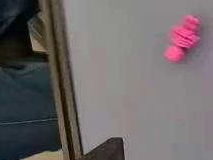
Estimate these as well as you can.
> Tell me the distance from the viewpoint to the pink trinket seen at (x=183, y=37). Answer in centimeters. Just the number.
22.4
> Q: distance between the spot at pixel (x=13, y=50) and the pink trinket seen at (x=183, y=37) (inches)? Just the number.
20.6
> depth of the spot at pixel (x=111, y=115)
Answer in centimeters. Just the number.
27.0
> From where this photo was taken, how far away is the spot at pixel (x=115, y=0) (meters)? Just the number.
0.269
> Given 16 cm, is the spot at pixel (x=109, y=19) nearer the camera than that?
No
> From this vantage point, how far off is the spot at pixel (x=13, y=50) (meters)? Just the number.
0.693
